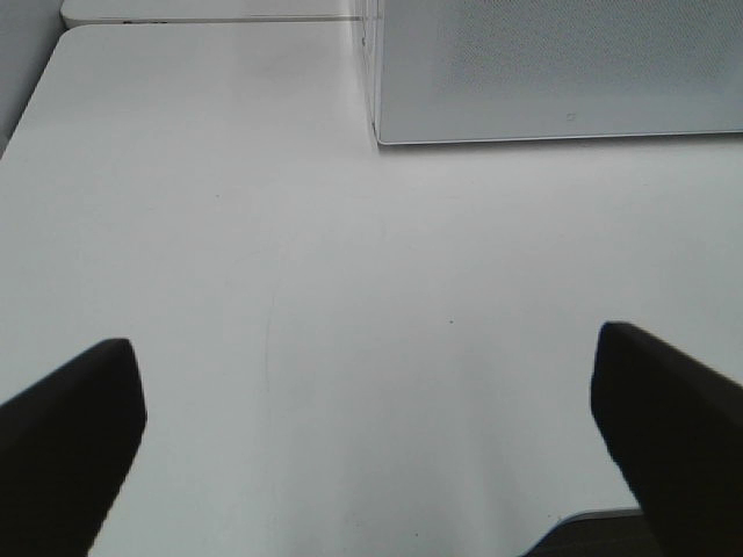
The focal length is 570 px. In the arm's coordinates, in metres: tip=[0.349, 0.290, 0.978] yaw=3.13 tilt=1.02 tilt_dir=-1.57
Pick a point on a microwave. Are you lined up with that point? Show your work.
Microwave: at (557, 70)
Going straight down, the gripper lands: below the picture
Error right in the picture ≈ 0.150 m
Error up in the picture ≈ 0.351 m
Picture right, in the arm's axes = (cos(yaw), sin(yaw)) = (cos(3.13), sin(3.13)) = (-1.000, 0.012)
Picture up, in the arm's axes = (-sin(yaw), cos(yaw)) = (-0.012, -1.000)
Move = error right · picture right + error up · picture up = 0.150 · (-1.000, 0.012) + 0.351 · (-0.012, -1.000) = (-0.154, -0.349) m
New position = tip + move = (0.349, 0.290) + (-0.154, -0.349) = (0.195, -0.059) m
Distance to move = √((-0.154)² + (-0.349)²) = 0.381 m
Lined up (within 0.02 m)? 0.381 ≥ 0.02, so no
